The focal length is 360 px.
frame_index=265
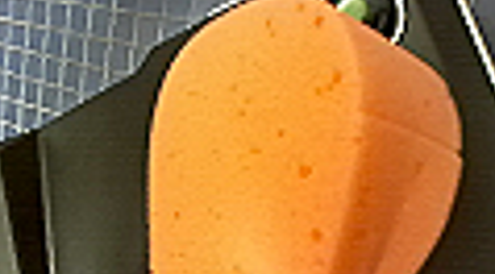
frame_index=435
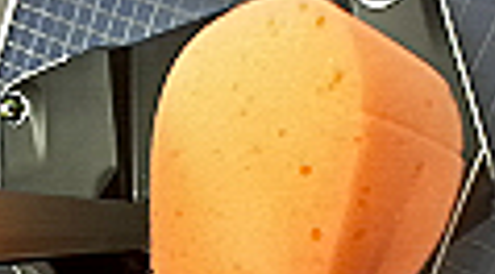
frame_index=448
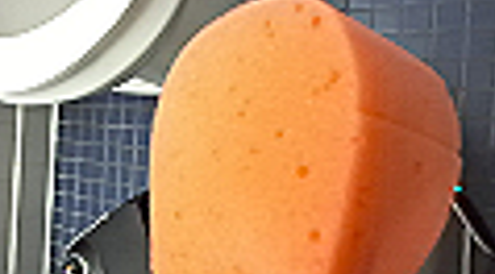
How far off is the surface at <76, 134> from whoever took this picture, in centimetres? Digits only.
105.1
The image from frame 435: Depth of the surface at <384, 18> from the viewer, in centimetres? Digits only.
39.8
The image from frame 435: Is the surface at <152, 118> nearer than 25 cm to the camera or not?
no
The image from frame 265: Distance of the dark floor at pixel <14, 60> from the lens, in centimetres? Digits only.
73.4
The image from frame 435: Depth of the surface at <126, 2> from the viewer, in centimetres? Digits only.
83.4
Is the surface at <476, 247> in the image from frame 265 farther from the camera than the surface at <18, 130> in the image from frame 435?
no
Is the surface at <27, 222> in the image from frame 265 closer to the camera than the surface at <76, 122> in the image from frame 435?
yes
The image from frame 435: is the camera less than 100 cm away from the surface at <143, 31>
yes
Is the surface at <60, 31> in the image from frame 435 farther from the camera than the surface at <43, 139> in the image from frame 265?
yes
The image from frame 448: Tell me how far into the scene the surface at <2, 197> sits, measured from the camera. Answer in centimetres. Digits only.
102.1
